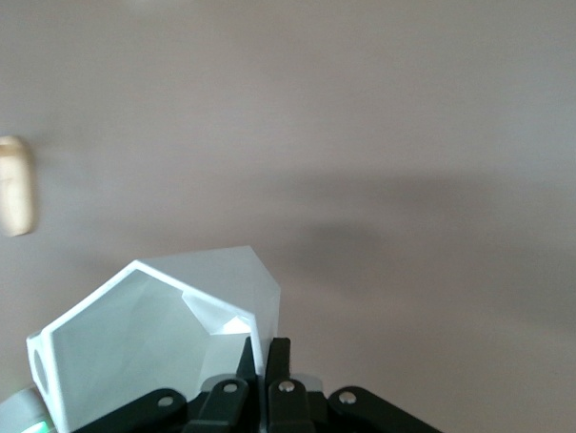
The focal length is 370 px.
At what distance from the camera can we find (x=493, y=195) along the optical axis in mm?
332

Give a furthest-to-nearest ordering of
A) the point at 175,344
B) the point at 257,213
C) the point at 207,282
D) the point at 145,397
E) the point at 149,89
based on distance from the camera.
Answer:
the point at 149,89 > the point at 257,213 > the point at 175,344 > the point at 207,282 > the point at 145,397

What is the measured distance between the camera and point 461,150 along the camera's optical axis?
34.2 cm

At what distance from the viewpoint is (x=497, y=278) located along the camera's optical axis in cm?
33.8

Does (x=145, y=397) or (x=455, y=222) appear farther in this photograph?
(x=455, y=222)

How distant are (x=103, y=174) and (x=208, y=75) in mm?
300

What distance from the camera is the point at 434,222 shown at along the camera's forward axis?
0.36m

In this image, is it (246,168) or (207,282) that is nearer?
(207,282)

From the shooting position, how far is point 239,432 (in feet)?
0.33

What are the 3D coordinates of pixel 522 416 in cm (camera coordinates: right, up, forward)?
(22.3, -19.0, 34.1)

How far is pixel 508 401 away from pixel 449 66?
32.2 cm

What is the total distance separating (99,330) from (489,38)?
14.38 inches

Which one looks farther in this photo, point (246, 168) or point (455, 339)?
point (246, 168)

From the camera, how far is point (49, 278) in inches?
32.71

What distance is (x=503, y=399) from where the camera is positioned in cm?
34.9

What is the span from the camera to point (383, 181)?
386 mm

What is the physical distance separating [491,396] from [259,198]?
33.3cm

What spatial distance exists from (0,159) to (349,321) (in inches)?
35.60

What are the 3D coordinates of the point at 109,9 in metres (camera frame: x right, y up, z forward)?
(-0.285, 0.330, 0.589)

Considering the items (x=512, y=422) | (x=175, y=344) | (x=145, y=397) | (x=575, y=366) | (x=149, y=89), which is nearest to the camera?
(x=145, y=397)

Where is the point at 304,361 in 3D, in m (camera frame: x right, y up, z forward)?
(0.021, -0.187, 0.471)

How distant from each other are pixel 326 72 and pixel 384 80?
0.223 ft

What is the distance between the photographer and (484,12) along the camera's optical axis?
1.044 feet
